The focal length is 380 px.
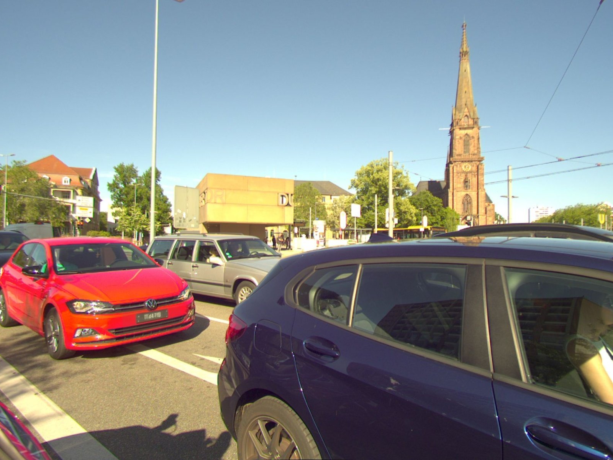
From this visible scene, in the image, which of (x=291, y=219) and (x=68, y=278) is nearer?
(x=68, y=278)

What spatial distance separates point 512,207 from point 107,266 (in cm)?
3070

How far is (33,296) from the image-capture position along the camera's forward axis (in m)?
4.91

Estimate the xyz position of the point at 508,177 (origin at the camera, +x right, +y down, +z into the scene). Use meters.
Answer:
(15.99, -4.03, 30.16)

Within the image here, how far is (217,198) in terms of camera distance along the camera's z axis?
38095 millimetres

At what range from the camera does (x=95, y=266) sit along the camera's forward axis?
6202 millimetres

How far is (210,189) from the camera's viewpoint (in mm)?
37869

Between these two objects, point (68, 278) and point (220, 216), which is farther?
point (220, 216)

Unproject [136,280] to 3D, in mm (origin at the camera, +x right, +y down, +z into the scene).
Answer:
(-2199, 632, 4977)

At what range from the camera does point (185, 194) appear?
49.7 feet

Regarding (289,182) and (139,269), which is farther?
(289,182)

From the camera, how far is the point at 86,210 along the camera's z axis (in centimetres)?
4506

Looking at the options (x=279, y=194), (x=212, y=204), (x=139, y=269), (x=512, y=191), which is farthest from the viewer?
(x=279, y=194)

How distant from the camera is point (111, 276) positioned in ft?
16.1

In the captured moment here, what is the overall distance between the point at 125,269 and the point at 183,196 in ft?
33.2

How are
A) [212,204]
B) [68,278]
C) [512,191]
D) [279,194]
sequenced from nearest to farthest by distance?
[68,278]
[512,191]
[212,204]
[279,194]

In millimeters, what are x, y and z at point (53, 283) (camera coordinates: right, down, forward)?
(-3137, 640, 4766)

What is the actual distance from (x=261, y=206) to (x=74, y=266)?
33.8m

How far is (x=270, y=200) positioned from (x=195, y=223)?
24.8 meters

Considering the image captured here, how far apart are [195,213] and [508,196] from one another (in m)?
25.2

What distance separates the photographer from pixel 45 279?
4933mm

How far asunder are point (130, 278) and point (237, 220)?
34.1 meters

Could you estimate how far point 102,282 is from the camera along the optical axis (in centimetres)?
472
